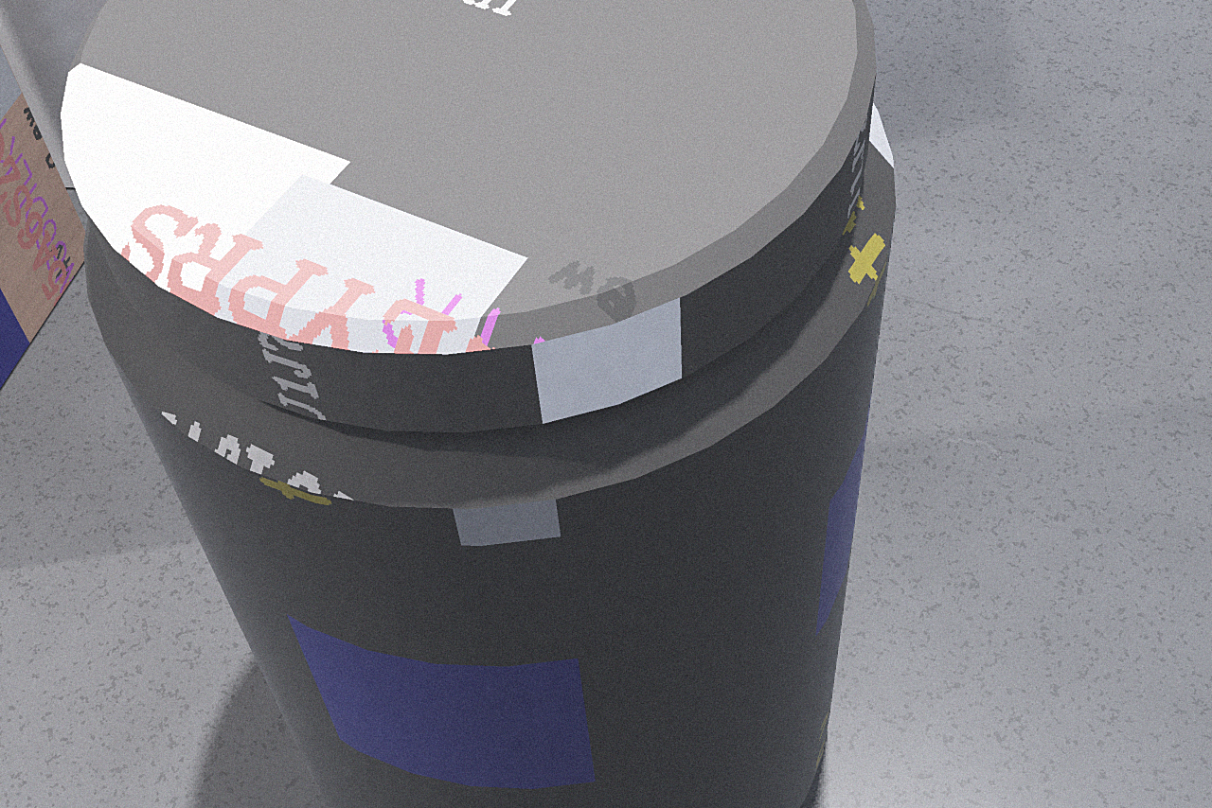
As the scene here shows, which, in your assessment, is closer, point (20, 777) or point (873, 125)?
point (873, 125)

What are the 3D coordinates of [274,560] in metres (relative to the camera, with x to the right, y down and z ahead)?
(-0.035, 0.016, 0.160)

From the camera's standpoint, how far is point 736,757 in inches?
7.96

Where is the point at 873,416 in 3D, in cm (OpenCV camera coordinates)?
(5.3, 0.3, 30.0)

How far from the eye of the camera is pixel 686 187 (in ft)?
0.451

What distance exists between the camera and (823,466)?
167 mm

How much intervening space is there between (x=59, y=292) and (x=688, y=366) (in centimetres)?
23.1

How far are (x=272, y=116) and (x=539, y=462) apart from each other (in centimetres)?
4.3

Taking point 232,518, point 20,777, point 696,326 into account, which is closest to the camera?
point 696,326

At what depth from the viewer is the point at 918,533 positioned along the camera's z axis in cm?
28.3

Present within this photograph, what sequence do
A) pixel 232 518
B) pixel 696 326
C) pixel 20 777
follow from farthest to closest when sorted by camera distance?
1. pixel 20 777
2. pixel 232 518
3. pixel 696 326

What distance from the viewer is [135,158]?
0.144m

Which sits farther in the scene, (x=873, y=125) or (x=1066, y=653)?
(x=1066, y=653)

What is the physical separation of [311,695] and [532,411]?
0.069m

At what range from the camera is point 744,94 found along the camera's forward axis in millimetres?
145

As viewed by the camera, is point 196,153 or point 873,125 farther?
point 873,125

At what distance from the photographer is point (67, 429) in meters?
0.310

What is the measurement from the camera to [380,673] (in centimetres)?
17.1

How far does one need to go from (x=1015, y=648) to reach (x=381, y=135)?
168mm

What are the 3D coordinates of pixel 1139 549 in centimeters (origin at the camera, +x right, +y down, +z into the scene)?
(9.8, 2.7, 27.8)

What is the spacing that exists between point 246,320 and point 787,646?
3.46 inches

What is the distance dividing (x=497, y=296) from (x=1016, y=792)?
160 millimetres

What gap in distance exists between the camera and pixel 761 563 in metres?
0.168
